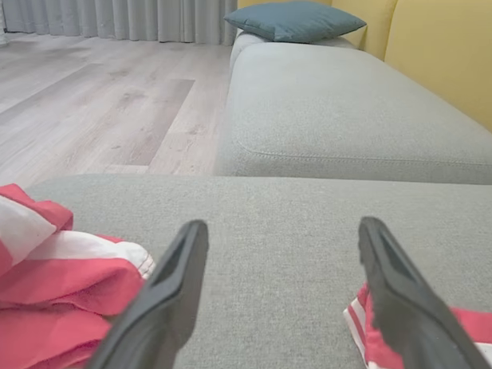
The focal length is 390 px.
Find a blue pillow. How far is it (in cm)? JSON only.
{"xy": [293, 21], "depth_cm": 162.3}
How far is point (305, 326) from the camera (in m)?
0.266
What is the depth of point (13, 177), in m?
1.161
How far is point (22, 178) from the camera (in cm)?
116.7
